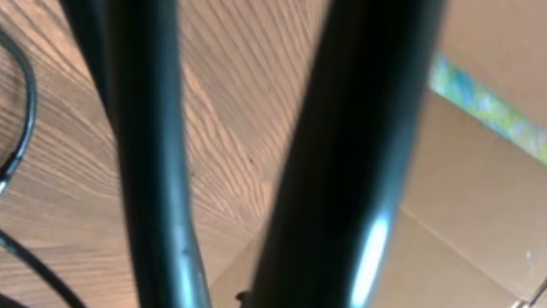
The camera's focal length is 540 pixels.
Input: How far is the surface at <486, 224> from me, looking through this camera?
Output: 38.6 inches
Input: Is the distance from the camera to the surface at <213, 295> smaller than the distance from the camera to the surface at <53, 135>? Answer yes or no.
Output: No
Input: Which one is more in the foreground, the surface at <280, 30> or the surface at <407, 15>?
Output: The surface at <407, 15>
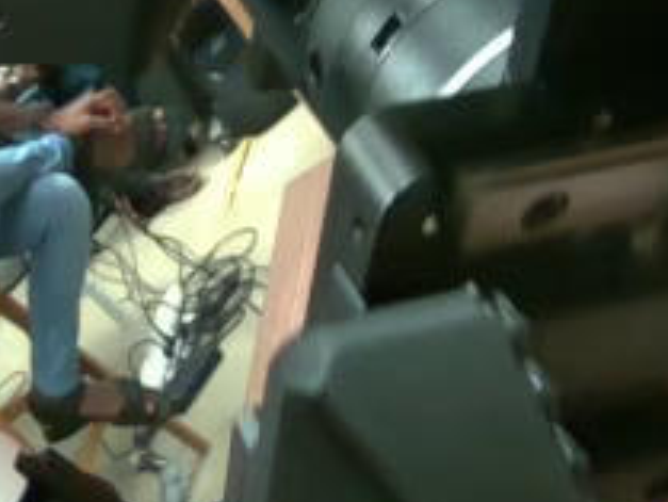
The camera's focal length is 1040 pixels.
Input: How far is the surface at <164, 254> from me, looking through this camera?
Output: 116.2 inches
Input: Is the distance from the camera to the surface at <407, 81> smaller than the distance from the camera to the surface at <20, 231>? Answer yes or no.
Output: Yes
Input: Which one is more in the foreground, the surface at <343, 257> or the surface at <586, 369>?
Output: The surface at <343, 257>
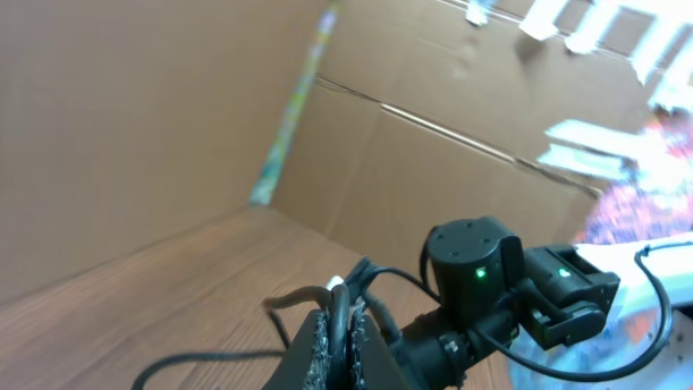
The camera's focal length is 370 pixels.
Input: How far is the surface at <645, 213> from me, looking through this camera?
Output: 35.2 inches
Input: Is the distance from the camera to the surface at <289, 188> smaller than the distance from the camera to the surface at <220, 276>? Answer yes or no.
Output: No
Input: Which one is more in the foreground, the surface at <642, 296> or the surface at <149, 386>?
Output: The surface at <642, 296>
